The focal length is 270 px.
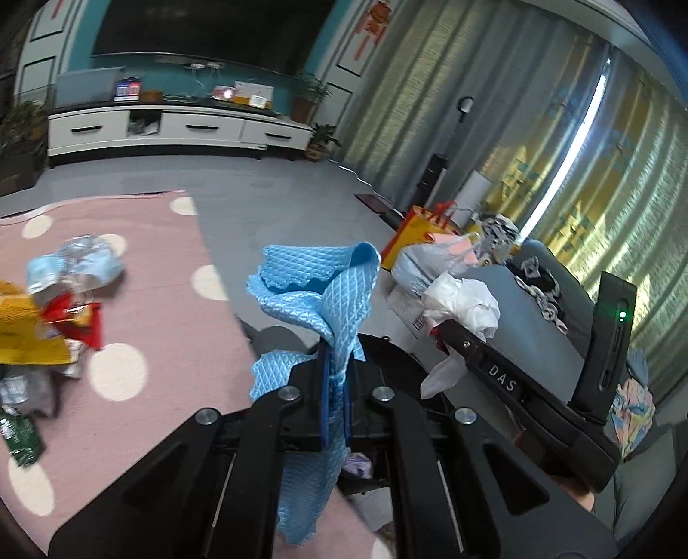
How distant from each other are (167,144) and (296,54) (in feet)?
4.001

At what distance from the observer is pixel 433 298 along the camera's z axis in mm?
209

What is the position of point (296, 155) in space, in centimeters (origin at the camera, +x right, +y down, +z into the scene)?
(-33.2, -105.4, 212.0)

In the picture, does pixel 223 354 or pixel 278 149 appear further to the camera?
pixel 278 149

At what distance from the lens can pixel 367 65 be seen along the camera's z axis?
76.28 inches

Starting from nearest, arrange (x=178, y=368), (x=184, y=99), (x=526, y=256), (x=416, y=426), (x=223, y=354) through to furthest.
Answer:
(x=416, y=426) < (x=178, y=368) < (x=223, y=354) < (x=526, y=256) < (x=184, y=99)

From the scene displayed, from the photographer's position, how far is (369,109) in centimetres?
218.7

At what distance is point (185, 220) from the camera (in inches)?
15.94

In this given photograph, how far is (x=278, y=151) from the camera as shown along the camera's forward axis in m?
2.067

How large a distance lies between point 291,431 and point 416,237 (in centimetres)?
126.7

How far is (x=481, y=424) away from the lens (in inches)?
2.40

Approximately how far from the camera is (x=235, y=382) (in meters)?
0.254

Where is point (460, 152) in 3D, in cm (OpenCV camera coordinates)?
(94.8, -92.9, 166.0)

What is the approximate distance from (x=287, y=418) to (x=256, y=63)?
2.221m

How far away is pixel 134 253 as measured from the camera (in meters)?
0.306

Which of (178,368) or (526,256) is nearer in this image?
(178,368)

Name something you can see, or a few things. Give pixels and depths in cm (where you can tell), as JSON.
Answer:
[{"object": "pink dotted rug", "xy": [163, 310], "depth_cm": 27.2}, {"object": "quilted blue cloth", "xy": [320, 293]}]

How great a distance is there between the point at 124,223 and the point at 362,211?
5.493ft
